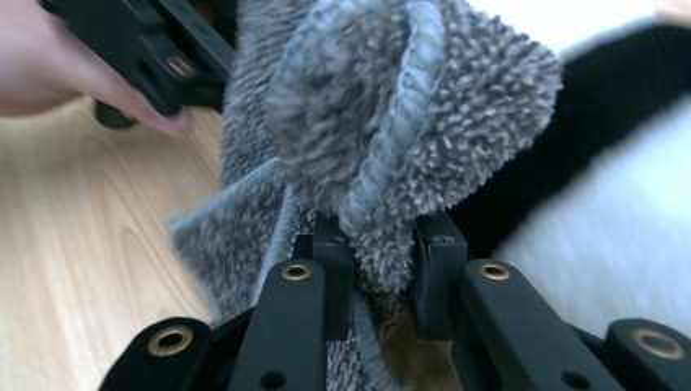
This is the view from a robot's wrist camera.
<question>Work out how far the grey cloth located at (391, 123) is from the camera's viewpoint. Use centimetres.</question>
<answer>Maybe 7 cm.</answer>
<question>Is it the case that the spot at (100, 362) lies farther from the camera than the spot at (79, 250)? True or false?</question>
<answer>false</answer>
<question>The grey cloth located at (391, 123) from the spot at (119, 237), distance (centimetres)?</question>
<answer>Best guess: 19 cm.</answer>
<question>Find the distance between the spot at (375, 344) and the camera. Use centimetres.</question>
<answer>Its depth is about 9 cm.</answer>
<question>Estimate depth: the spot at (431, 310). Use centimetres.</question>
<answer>8 cm or so.</answer>
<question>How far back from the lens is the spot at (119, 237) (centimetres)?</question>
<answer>About 20 cm from the camera.</answer>
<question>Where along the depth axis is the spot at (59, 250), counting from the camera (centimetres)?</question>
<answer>Its depth is about 20 cm.</answer>
